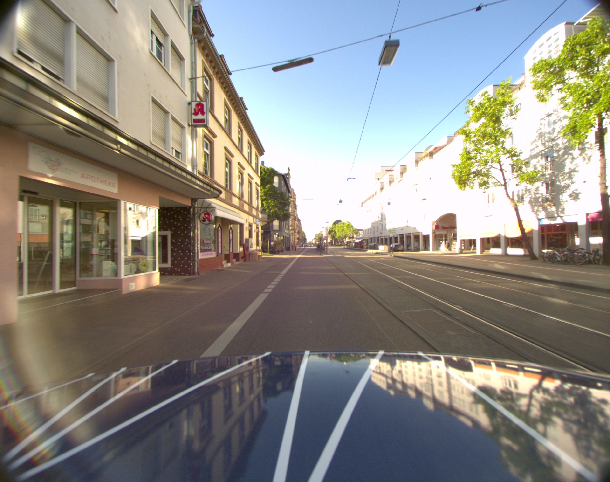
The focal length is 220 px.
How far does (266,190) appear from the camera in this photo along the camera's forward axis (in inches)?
1066

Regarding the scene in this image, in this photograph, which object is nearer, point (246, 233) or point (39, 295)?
point (39, 295)

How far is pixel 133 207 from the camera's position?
682cm

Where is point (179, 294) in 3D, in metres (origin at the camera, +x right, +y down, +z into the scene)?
(-4.07, 1.75, 7.20)

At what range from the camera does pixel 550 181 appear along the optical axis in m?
18.2

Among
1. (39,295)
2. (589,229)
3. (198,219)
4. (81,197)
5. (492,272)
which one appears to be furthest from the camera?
(589,229)

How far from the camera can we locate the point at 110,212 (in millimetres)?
7550

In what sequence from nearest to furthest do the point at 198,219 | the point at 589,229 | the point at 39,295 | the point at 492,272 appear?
the point at 39,295
the point at 198,219
the point at 492,272
the point at 589,229

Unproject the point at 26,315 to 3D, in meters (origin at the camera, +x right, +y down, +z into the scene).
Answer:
(-5.68, 1.51, 4.55)

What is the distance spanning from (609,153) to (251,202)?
86.2 feet

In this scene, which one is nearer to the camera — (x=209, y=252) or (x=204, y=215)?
(x=204, y=215)

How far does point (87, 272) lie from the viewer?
7.40 metres

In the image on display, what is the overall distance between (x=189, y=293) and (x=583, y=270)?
66.9ft

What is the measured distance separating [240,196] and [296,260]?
26.2 ft

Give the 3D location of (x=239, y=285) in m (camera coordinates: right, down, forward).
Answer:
(-2.69, 1.85, 9.07)

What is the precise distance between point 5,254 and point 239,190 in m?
14.7

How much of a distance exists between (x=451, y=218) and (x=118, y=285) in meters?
42.1

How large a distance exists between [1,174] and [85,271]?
4.65 metres

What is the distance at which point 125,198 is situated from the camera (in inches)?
257

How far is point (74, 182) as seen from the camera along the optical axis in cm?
511

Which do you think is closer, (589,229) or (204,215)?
(204,215)

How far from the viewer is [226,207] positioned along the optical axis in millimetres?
14359

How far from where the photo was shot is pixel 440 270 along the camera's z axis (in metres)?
12.9
